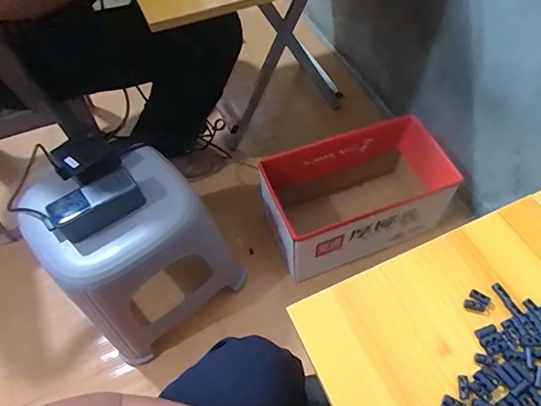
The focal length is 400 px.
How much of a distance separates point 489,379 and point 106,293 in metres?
0.529

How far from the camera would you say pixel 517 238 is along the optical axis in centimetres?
37.3

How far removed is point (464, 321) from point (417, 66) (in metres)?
0.957

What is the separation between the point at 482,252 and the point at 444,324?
87mm

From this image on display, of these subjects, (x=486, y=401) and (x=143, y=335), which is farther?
(x=143, y=335)

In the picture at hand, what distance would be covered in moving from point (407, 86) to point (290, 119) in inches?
14.07

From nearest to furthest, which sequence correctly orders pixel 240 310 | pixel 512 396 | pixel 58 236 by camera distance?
pixel 512 396, pixel 58 236, pixel 240 310

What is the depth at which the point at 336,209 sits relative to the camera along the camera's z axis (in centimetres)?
97.1

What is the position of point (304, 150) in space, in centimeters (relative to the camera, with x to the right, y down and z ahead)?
(7.5, -11.0, 84.7)

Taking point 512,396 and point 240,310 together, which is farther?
point 240,310

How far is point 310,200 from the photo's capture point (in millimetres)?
978

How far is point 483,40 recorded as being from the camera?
72.2 cm

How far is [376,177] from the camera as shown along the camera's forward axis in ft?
3.296

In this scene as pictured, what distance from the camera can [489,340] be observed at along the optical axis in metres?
0.319

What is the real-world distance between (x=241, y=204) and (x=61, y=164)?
1.586ft

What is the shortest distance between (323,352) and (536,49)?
614 mm

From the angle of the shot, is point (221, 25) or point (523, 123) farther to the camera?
point (221, 25)

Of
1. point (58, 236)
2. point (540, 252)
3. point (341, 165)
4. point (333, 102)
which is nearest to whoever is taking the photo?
point (540, 252)

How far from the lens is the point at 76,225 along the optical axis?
610mm

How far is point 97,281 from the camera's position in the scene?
1.966ft

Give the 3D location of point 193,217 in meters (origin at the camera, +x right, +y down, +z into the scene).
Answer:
(-0.119, 0.025, 0.638)

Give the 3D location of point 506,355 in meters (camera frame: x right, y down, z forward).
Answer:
(0.199, 0.129, 0.311)

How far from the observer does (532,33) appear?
0.620 metres
